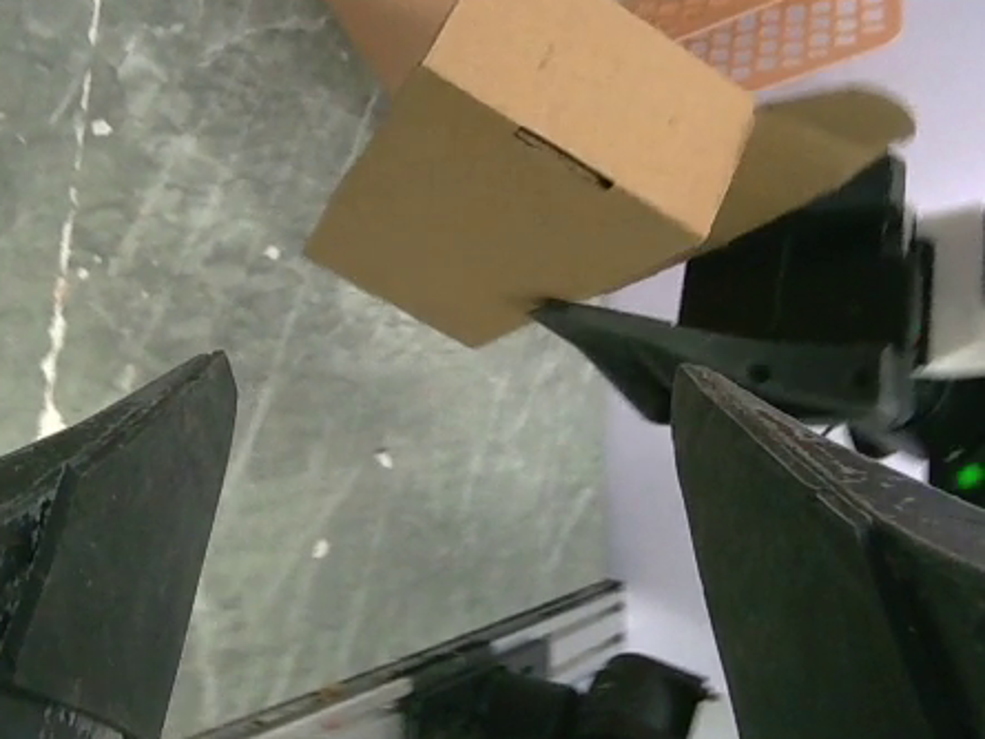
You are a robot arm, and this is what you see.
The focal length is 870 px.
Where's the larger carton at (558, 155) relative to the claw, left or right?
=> right
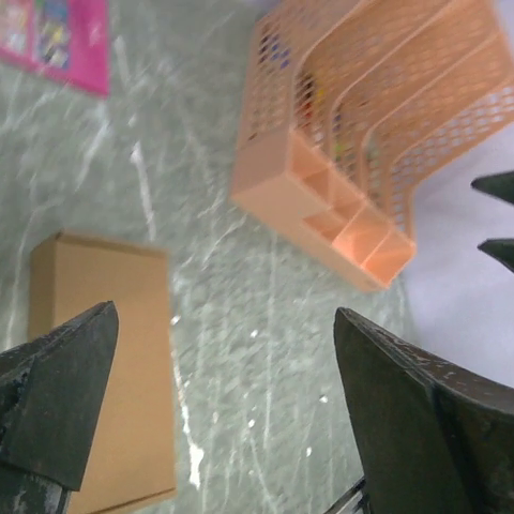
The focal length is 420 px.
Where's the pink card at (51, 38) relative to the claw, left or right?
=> left
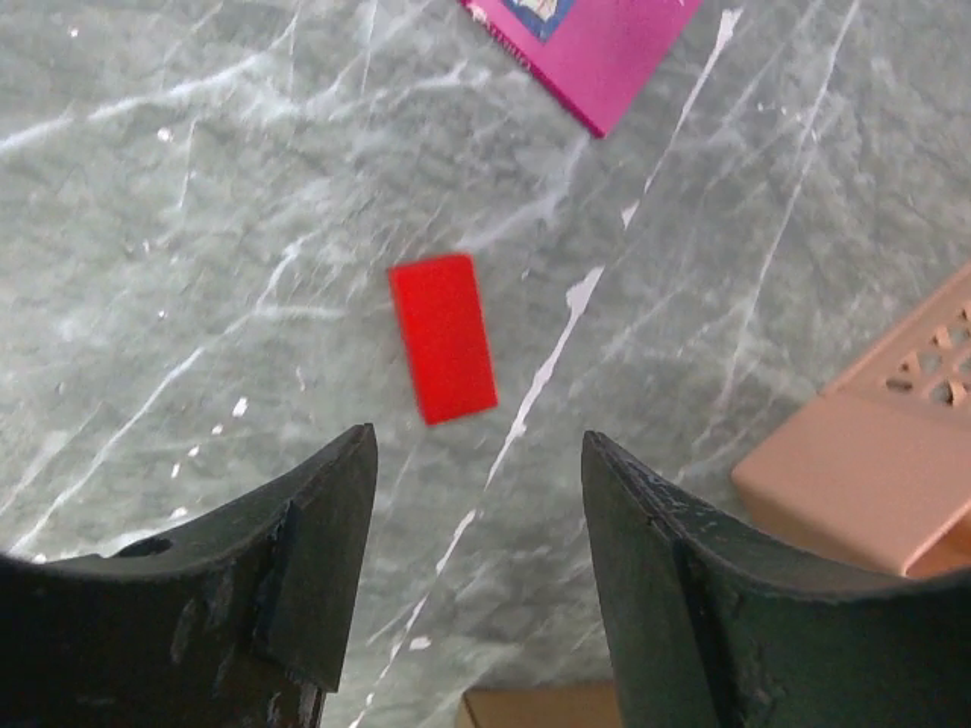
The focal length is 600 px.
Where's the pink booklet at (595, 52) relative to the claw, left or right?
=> right
